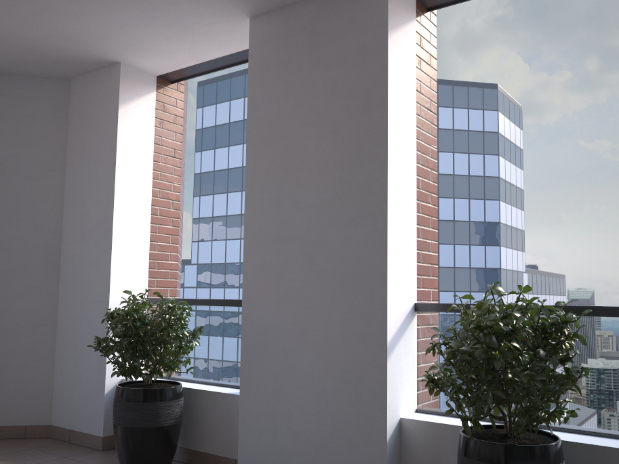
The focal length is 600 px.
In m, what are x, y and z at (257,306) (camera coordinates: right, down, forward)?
(-0.31, 0.45, 3.60)

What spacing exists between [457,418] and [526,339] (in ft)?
2.89

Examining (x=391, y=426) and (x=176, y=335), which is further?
(x=176, y=335)

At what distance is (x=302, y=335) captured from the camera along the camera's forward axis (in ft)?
11.1

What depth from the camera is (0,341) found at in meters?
4.69

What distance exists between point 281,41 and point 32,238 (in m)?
2.63

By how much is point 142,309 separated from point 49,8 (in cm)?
197

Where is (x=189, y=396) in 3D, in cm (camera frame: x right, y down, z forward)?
(-81, 112, 406)

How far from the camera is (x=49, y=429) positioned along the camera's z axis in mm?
4686

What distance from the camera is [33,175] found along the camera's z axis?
4.87 metres

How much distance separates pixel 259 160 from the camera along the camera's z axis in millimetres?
3709

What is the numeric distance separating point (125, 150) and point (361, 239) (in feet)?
7.49

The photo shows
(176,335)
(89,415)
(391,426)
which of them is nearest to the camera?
(391,426)

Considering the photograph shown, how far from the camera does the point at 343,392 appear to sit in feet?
10.5

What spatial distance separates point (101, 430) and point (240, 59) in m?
2.91

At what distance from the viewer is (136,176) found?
185 inches

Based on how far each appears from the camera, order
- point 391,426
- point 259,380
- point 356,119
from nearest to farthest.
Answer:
point 391,426 < point 356,119 < point 259,380

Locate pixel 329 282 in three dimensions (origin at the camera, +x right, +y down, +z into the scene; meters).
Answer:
(0.11, 0.28, 3.32)

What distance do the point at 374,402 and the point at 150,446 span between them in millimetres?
1501

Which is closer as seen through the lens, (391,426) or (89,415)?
(391,426)

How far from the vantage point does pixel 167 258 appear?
4.90 m

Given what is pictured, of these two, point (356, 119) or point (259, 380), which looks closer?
point (356, 119)

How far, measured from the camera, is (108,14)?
12.6 ft
